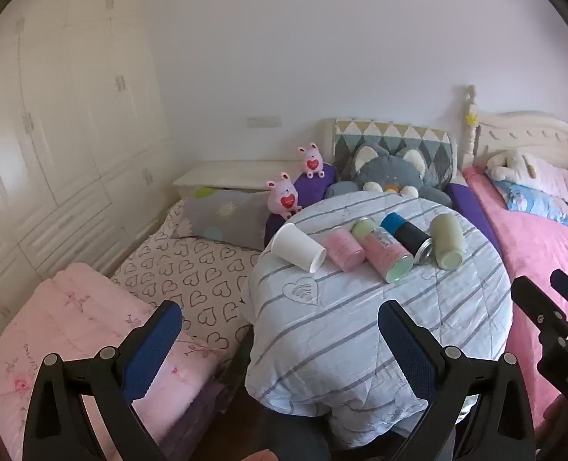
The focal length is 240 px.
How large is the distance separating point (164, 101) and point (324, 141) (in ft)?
4.78

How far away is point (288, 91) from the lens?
4.285 feet

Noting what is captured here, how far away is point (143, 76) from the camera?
1.38m

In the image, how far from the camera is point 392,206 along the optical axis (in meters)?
0.60

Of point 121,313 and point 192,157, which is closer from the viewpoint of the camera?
point 121,313

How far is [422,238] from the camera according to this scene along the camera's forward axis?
1.313 feet

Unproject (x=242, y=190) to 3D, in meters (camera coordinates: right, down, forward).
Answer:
(-0.250, -0.247, 1.428)

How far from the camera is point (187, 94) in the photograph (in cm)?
155.0

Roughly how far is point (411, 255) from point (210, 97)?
1.71 m

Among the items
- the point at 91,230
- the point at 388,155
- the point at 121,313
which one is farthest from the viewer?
the point at 91,230

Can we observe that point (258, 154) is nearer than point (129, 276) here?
No

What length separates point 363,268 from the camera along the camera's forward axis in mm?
437

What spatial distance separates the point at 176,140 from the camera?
6.096 feet

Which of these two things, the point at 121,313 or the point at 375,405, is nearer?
the point at 375,405

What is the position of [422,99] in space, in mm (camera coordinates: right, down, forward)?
(775, -734, 1010)

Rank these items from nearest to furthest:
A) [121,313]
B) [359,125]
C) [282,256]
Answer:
[282,256], [121,313], [359,125]

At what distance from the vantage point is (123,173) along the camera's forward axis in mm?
1484

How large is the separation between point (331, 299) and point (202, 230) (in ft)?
3.46

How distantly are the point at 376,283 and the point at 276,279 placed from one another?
0.19 metres

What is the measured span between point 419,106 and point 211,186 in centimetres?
138.2

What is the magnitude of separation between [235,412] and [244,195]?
43.51 inches

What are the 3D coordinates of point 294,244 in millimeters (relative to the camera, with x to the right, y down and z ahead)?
(19, 26, 427)

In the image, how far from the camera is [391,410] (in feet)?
0.81
